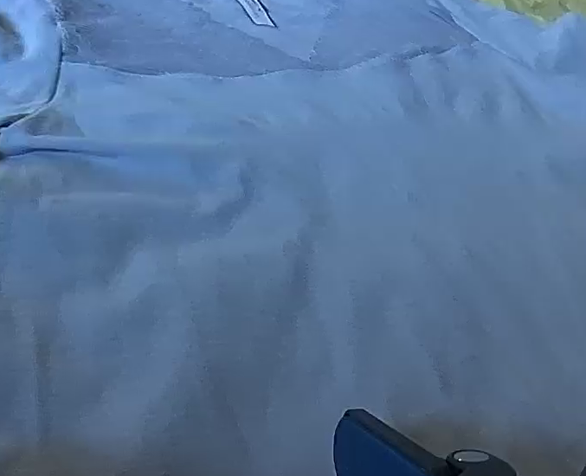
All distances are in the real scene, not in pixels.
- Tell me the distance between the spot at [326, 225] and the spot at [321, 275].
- It's about 2.6 centimeters.
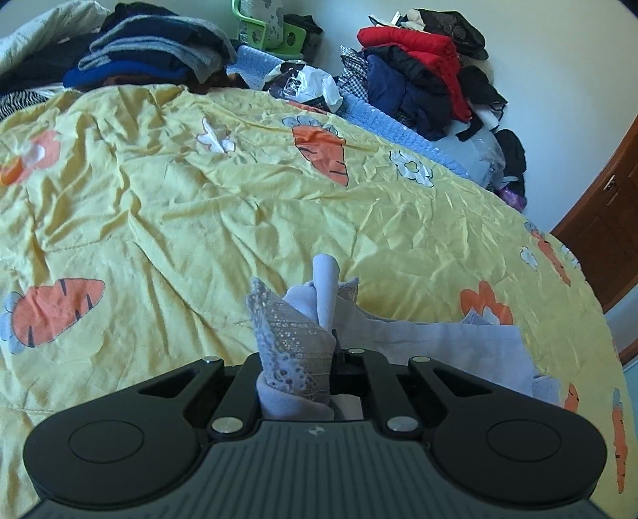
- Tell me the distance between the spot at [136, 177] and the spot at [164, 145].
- It's about 7.0 centimeters.
